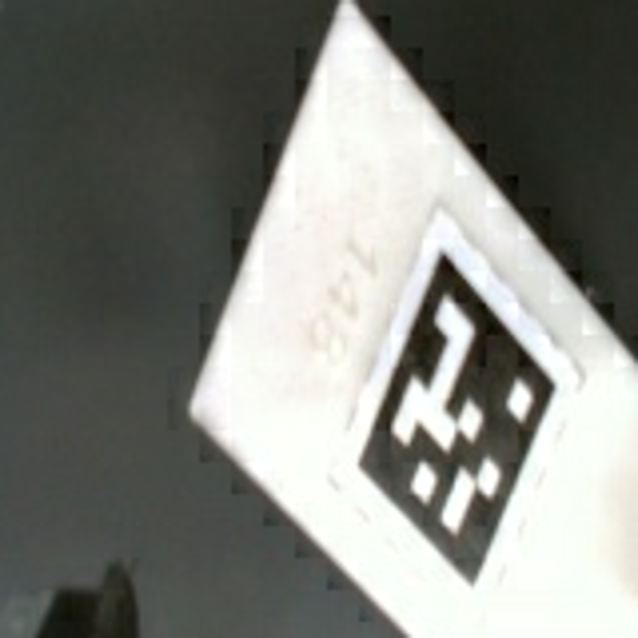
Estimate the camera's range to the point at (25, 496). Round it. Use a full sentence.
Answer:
The range from the camera to the point at (25, 496) is 0.12 m.
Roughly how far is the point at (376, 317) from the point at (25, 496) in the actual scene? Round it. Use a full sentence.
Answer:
The Euclidean distance from the point at (376, 317) to the point at (25, 496) measures 0.07 m.
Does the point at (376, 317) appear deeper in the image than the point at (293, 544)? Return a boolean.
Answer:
false
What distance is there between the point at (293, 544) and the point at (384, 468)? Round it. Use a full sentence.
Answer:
The actual distance between the point at (293, 544) and the point at (384, 468) is close to 0.04 m.
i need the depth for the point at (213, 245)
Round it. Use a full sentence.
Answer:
The distance between the lens and the point at (213, 245) is 0.11 m.
